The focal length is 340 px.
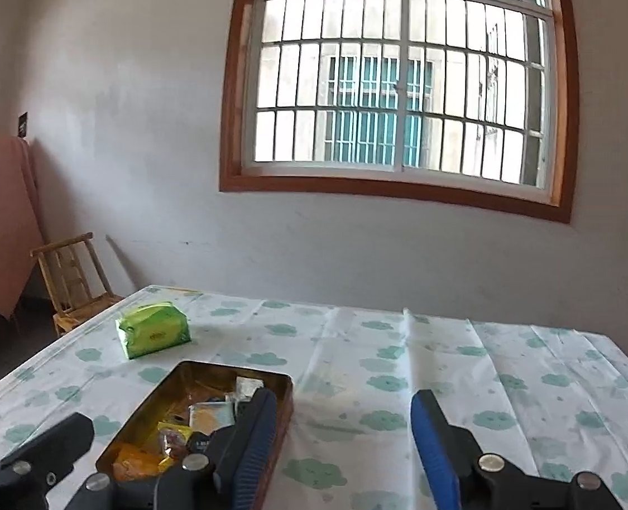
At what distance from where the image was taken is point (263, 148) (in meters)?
1.657

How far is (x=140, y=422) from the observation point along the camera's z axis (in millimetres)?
351

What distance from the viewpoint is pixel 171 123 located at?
149.9cm

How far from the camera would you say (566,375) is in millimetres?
494

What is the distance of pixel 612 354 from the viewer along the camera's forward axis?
1.816 feet

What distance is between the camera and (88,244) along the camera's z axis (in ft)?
5.294

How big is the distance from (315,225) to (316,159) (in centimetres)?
37.7

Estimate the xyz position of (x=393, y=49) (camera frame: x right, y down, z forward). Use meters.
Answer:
(0.348, -1.000, 1.402)

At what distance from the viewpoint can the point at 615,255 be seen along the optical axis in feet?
3.709

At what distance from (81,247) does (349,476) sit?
191.4cm

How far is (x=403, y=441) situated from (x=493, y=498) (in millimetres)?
376

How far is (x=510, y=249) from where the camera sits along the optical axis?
127.1cm

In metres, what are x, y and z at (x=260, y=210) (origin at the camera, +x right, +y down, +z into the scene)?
(-0.236, -0.198, 1.493)

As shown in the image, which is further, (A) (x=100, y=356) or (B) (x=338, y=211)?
(B) (x=338, y=211)

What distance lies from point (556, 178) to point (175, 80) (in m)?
1.820

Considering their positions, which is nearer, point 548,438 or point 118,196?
point 548,438

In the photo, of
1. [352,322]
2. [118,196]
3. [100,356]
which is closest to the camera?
[100,356]

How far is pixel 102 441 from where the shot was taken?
34.5cm

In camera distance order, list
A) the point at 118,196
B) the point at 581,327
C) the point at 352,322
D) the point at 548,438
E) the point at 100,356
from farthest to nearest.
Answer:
the point at 118,196
the point at 581,327
the point at 352,322
the point at 100,356
the point at 548,438

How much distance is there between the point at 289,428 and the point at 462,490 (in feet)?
1.270

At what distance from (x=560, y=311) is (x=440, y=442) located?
1.609 metres

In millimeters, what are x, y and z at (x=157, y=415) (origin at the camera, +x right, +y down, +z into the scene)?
(-215, 205, 388)
